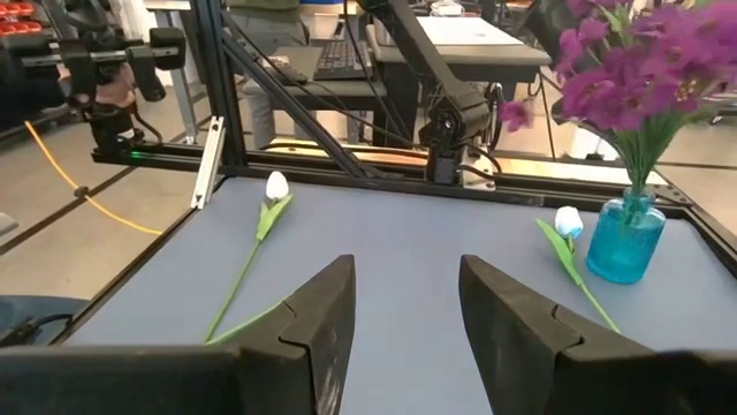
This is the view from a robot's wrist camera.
If a printed copy of the photo were rotated by 180 degrees twice, where would the blue vase be, right or left? Right.
Is a left pan the correct fix for the blue vase being off-centre? No.
